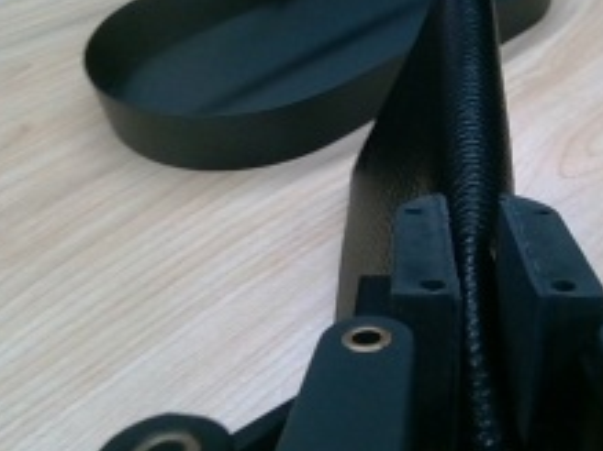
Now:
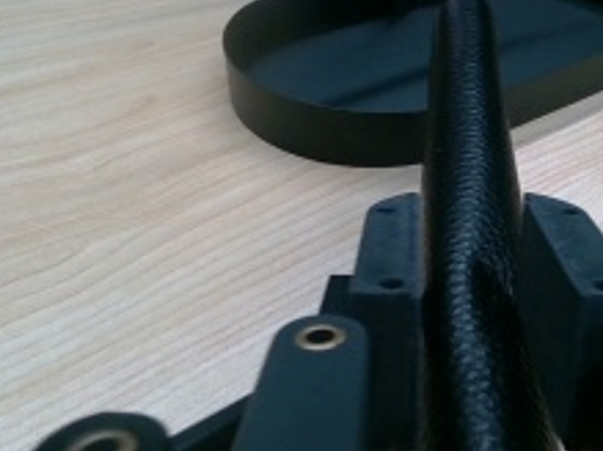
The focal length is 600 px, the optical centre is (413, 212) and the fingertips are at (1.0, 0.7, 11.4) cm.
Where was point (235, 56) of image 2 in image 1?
[99, 76]
